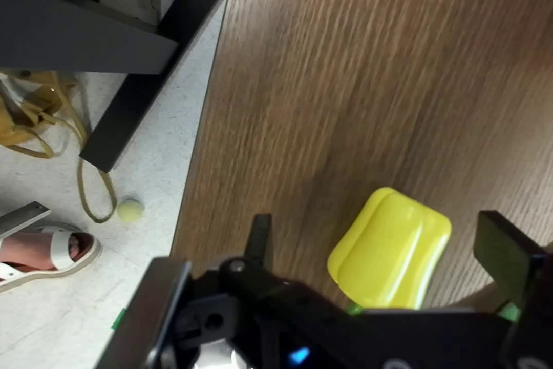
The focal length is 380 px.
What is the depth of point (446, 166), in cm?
21.5
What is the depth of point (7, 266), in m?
0.791
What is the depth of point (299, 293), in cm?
9.3
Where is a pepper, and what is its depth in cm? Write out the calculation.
Location: (394, 250)
Edge pixels: (346, 232), (431, 276)
Apparent span = √((431 - 346)² + (276 - 232)²) = 96 px
True span ≈ 5.0 cm
Depth = focal length · true span / apparent span = 380 · 5.0 / 96 = 19.8 cm
